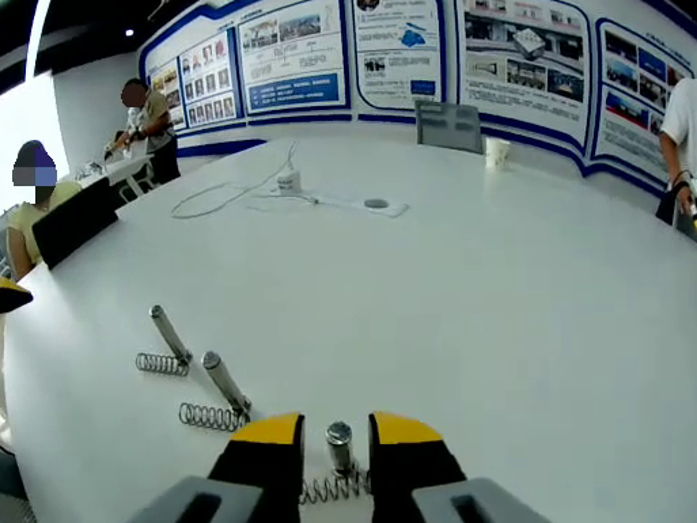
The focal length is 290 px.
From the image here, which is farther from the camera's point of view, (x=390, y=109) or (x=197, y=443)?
(x=390, y=109)

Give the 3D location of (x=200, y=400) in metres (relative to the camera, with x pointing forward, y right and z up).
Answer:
(0.174, -0.110, -0.102)

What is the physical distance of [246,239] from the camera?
37.9 cm

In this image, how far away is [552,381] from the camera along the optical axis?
0.172 m

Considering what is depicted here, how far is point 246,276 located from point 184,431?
0.611 feet

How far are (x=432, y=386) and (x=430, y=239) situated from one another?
0.214 meters

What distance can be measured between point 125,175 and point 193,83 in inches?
75.48

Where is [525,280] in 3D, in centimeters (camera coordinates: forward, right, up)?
(28.1, 20.1, -1.8)

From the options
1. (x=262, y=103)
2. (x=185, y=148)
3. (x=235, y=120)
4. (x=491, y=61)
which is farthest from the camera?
(x=185, y=148)

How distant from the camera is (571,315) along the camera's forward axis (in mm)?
229

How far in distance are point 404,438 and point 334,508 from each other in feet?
0.291

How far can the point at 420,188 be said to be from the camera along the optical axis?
0.532 m

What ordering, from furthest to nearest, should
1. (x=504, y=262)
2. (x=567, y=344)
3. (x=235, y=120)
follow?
(x=235, y=120) > (x=504, y=262) > (x=567, y=344)

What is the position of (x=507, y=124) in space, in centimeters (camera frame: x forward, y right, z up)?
(160.6, 110.8, 97.2)

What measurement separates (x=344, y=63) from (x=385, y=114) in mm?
558

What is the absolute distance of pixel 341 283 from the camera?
28.9 cm

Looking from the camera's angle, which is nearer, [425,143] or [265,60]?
[425,143]

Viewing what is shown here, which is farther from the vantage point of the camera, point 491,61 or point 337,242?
point 491,61

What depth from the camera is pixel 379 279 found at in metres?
0.292

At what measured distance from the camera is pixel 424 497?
52mm

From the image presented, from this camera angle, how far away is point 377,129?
213.4 centimetres

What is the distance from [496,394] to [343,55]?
2441mm

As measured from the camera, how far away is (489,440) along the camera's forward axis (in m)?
0.142
